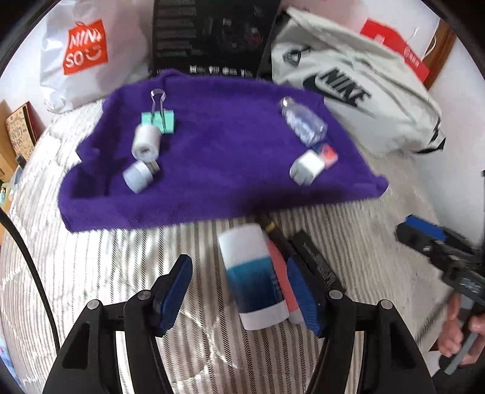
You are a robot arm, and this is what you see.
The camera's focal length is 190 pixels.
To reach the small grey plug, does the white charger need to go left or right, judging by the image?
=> left
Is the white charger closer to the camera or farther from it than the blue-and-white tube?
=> farther
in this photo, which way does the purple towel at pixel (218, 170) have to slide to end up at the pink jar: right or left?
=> right
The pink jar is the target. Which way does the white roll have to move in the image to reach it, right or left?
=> right
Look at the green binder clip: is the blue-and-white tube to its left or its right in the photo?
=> right
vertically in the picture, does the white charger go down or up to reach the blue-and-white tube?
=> down
